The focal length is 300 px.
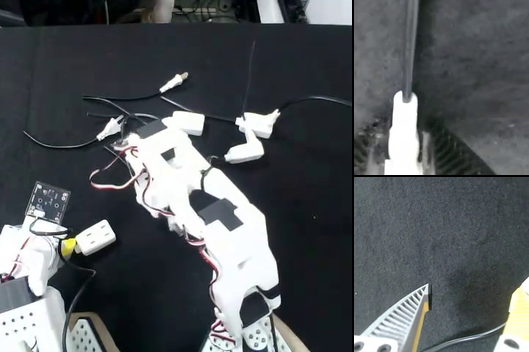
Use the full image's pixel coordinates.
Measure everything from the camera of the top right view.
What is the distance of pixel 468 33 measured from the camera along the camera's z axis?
0.09 metres

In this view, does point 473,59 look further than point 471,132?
No

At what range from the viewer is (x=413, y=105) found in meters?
0.11

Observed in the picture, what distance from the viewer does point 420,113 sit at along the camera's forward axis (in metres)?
0.12

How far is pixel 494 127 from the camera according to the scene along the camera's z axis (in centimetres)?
11.9

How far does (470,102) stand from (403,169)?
0.04 meters

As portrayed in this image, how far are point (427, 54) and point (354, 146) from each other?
0.04 metres

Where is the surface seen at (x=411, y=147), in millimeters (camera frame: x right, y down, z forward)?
(-11, 23, 114)

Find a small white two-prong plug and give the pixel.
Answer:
[403, 161]

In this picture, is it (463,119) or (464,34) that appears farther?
(463,119)

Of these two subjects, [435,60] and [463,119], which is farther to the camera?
[463,119]

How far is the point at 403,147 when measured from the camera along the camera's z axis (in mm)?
113

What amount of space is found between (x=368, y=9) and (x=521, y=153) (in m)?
0.09

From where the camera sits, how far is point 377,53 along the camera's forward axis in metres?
0.10

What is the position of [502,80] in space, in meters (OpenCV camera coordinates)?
(0.019, -0.002, 0.098)

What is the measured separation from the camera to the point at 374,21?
0.09 meters

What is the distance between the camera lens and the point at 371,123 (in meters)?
0.12
